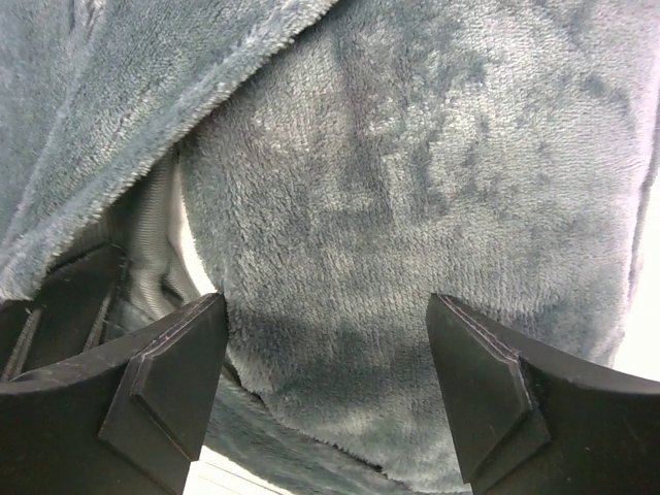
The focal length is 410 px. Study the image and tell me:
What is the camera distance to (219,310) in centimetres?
13.4

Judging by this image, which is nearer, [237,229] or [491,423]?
[491,423]

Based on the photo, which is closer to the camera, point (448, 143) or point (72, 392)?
point (72, 392)

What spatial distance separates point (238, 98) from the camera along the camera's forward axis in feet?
0.414

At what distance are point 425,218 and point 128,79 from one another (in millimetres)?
102

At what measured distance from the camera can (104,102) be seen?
117 millimetres

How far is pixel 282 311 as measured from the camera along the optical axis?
0.456 feet

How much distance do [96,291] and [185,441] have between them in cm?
7.0

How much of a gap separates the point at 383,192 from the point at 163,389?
0.088m

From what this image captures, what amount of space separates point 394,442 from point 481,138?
0.118m

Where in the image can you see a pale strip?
(189, 248)

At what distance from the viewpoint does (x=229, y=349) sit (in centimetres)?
14.4

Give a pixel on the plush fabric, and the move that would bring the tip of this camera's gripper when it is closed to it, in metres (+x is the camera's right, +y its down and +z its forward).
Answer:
[414, 206], offset (0.032, -0.035, -0.012)

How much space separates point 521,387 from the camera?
7.8 cm

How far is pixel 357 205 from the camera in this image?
0.135 metres

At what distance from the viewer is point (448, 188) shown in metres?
0.137

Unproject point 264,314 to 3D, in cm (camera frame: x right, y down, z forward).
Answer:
(-2.2, 2.1, 13.9)

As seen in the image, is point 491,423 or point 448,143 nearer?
point 491,423

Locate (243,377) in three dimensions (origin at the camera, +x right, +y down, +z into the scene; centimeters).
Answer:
(-3.1, 4.6, 14.8)
